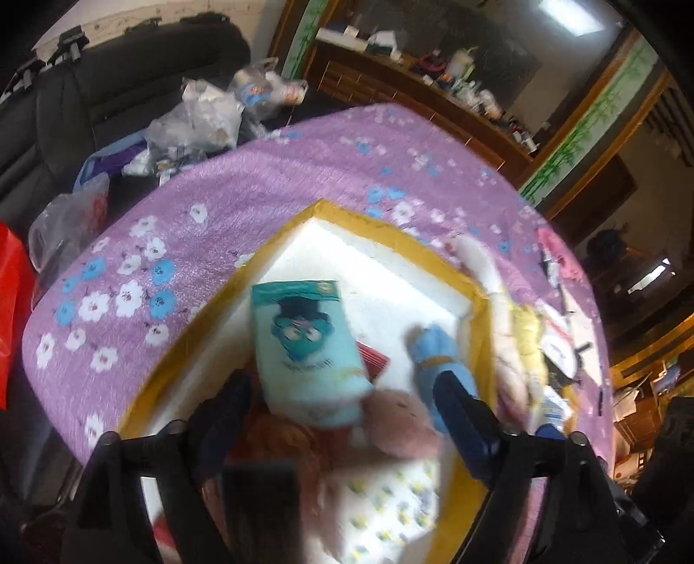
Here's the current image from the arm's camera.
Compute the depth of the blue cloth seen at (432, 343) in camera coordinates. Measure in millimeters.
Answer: 195 millimeters
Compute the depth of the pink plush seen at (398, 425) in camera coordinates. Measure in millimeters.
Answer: 141 millimeters
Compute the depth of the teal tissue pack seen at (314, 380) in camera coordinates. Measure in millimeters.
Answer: 126 millimeters
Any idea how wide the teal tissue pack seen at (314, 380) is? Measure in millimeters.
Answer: 54 millimeters
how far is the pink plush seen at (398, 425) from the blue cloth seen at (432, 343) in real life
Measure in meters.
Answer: 0.077 meters
